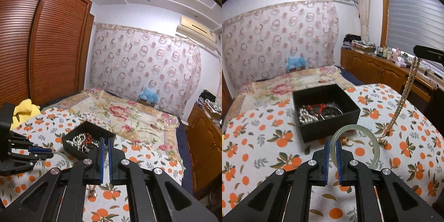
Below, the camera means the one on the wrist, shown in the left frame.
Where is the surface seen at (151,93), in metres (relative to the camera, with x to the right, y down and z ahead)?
(0.802, -0.354, 1.947)

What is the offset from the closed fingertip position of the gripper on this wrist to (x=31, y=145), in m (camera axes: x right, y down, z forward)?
(-0.177, 0.035, 0.053)

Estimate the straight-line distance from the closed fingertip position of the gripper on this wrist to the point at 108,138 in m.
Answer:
0.236

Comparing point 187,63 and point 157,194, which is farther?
point 187,63

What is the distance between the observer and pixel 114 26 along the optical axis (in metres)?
1.687

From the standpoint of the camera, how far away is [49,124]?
1.322 ft

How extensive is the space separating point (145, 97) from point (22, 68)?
1966 millimetres

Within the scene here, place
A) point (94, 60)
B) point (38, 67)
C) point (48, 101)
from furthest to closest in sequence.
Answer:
point (94, 60), point (48, 101), point (38, 67)

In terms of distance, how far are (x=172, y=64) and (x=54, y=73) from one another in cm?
193.6

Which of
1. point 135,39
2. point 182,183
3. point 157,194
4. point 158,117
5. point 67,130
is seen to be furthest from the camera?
point 135,39

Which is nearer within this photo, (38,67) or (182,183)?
(182,183)

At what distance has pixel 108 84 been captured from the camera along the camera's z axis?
89.02 inches

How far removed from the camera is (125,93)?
7.231ft

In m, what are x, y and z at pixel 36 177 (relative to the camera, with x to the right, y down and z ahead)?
(-0.209, 0.185, 0.196)

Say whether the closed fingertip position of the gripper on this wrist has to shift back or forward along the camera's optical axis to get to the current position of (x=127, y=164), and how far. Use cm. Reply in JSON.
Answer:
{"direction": "back", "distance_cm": 5.3}

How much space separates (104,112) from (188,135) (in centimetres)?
164.5

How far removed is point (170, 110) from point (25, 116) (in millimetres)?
2233

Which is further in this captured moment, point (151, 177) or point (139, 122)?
point (139, 122)

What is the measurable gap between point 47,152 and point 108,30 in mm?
2390

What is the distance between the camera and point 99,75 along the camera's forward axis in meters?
2.259

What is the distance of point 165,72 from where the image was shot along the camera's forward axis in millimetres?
1724

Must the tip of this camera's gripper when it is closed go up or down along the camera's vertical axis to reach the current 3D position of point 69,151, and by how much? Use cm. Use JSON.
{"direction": "down", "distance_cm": 8.3}

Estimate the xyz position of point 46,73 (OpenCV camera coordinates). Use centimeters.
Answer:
(-64.4, -38.7, 87.4)

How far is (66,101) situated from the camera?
105.9cm

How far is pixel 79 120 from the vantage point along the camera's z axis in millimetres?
463

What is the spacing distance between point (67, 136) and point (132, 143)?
24.3 centimetres

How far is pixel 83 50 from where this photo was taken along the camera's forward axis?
123.8 cm
